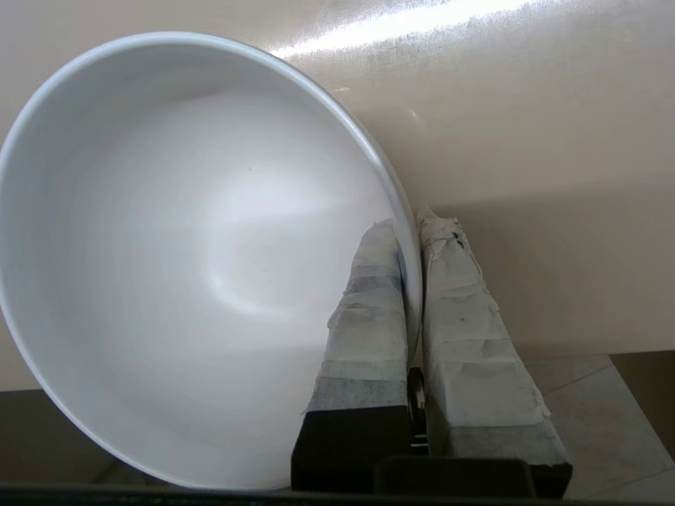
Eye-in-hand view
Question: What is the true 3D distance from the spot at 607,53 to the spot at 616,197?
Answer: 2.0 inches

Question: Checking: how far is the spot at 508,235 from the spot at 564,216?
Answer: 0.9 inches

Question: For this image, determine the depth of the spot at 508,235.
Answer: 7.0 inches

